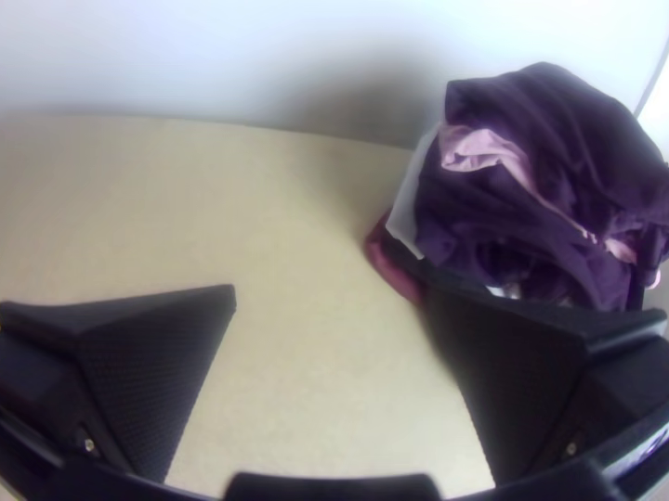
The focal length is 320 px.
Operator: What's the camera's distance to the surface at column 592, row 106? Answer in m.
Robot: Approximately 0.174 m.
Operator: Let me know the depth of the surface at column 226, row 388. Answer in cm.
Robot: 24.4 cm.
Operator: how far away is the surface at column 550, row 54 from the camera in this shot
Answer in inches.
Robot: The depth is 14.8 in.
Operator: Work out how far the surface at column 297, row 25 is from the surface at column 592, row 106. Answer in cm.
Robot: About 43.9 cm, straight-line.
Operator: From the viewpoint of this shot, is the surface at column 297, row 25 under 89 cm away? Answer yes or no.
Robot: Yes.
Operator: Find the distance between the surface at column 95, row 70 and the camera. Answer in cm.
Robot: 46.8 cm from the camera.
